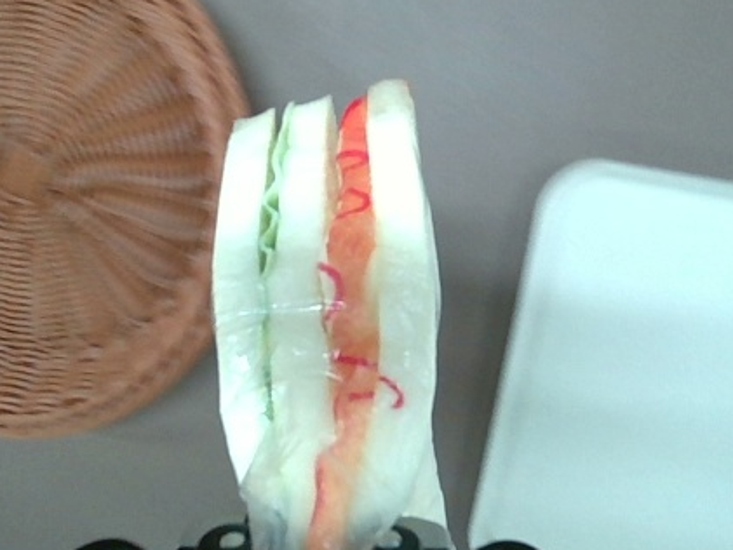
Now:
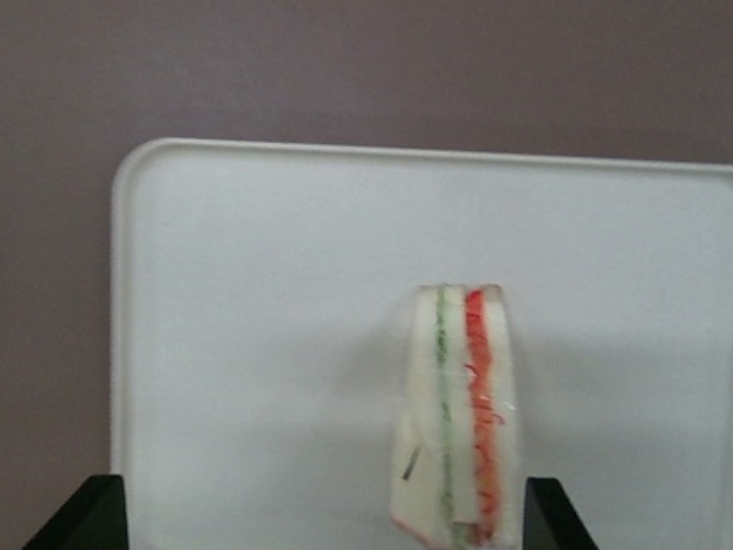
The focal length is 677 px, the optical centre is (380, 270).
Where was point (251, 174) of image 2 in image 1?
[675, 206]
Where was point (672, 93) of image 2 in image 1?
out of view
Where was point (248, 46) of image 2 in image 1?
[697, 77]
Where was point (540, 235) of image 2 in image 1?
out of view
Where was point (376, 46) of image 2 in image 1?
out of view
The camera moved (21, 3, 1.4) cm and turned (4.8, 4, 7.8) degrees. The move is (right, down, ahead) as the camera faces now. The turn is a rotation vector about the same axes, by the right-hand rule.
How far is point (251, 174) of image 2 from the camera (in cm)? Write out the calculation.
In image 1: (675, 206)
Lens distortion: small
Without the rotation = (675, 206) rotated by (-4.8, -4, -7.8) degrees = (612, 229)
Disparity in x = 612 − 251 = 361 px
Pixels from centre = 612 − 380 = 232 px
Depth = (focal length × move right − pixels from centre × move ahead) ÷ disparity = (677 × 21 − 232 × 1.4) ÷ 361 = (14217 − 324.8) ÷ 361 = 13892.2 ÷ 361 = 38.5 cm
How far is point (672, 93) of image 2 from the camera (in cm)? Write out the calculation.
In image 1: out of view, so can't triangulate
Depth by eye ≈ 38.4 cm
